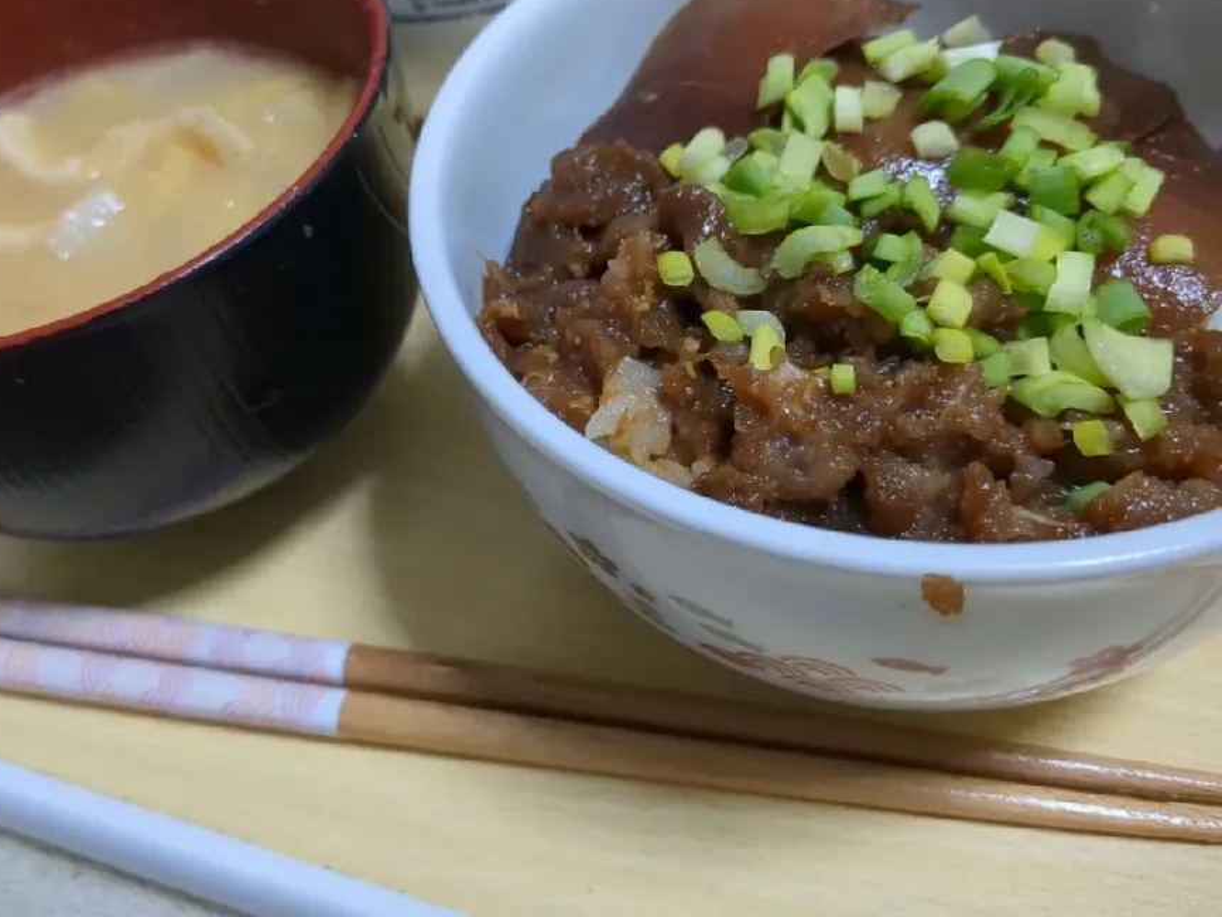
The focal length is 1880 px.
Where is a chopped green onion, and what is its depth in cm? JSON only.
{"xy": [1060, 394], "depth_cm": 27.5}
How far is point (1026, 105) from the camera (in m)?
0.317
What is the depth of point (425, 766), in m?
0.300
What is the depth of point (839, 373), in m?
0.276
